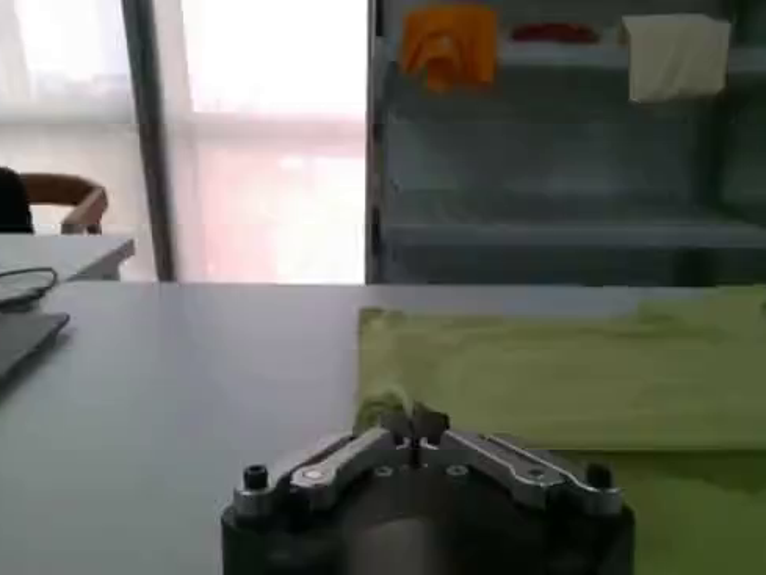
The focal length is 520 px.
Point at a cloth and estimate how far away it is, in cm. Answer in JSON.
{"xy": [448, 41], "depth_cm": 96.8}
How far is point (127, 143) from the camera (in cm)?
164.0
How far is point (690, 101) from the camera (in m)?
1.38
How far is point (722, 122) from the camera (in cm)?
136.2
